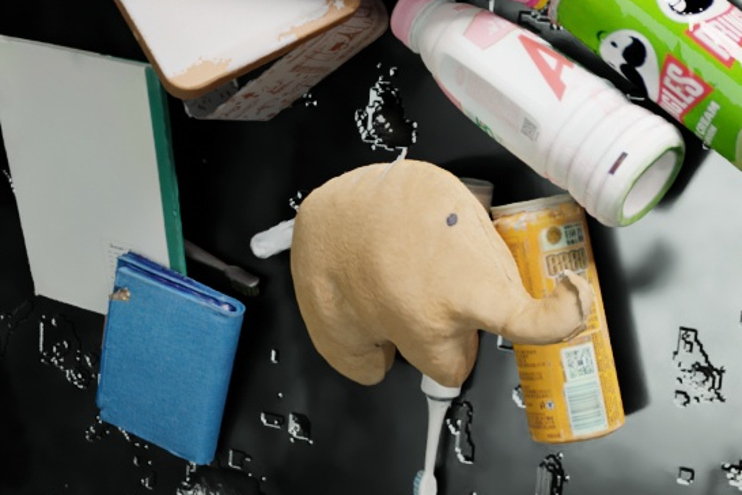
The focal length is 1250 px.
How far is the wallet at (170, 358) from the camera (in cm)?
88.9
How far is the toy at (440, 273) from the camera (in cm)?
74.2
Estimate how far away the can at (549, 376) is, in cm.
75.2
